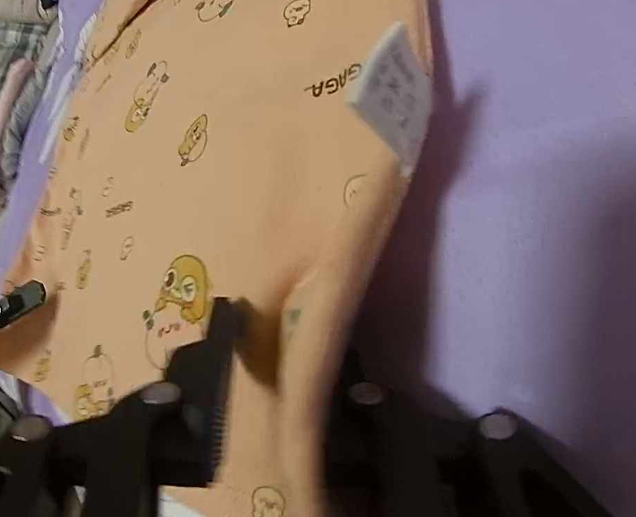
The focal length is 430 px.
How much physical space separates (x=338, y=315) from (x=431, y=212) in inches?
1.22

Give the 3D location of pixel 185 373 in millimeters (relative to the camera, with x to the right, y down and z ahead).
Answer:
(-28, 26, 88)

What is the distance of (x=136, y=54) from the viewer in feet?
0.82

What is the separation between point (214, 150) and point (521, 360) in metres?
0.13

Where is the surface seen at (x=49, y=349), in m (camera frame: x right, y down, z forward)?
(-0.179, 0.068, 0.245)

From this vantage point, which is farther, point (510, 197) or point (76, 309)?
point (76, 309)

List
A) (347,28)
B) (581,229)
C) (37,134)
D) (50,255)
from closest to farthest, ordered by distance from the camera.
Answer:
(581,229) < (347,28) < (50,255) < (37,134)

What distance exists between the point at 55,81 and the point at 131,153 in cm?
47.1

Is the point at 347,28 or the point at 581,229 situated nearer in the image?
the point at 581,229

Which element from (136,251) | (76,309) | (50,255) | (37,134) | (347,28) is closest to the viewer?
(347,28)

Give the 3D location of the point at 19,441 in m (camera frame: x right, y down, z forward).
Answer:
(-0.053, 0.036, 0.060)

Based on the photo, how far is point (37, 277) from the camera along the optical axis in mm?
291

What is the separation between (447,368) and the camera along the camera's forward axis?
86 millimetres

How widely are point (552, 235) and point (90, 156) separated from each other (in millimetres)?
287

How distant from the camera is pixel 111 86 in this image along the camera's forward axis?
10.75 inches

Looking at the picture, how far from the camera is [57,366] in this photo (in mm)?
228

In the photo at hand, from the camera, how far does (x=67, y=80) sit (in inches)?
17.76

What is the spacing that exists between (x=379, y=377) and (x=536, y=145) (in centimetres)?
6.2

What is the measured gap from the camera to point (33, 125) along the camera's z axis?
1.837 ft

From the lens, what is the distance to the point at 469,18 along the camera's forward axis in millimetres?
93

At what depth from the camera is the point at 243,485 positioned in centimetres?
11.4

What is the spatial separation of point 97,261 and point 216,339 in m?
0.15
